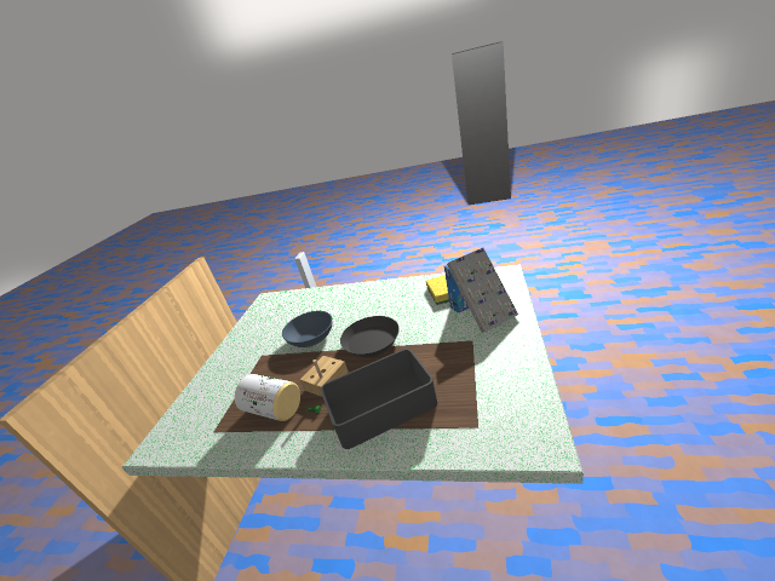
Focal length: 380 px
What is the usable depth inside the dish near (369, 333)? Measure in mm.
20 millimetres.

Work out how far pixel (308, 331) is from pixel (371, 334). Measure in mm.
183 millimetres.

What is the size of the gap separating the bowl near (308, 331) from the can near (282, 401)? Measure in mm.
119 millimetres.

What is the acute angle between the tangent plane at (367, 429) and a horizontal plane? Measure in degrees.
90 deg.

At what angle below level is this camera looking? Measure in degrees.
30 deg.

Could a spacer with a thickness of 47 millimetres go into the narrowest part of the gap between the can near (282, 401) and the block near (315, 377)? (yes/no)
No.

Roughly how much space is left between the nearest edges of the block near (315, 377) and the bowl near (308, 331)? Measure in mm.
65 millimetres.

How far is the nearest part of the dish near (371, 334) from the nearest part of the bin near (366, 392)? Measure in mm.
68 millimetres.

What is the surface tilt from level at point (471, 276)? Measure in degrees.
51 deg.

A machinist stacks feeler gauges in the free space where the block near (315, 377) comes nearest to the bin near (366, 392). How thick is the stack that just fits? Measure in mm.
30 millimetres.

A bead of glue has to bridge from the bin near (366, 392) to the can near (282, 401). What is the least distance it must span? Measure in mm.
65 millimetres.

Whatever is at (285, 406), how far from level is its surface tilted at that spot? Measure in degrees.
90 deg.

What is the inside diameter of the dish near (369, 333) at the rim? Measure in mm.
137 millimetres.

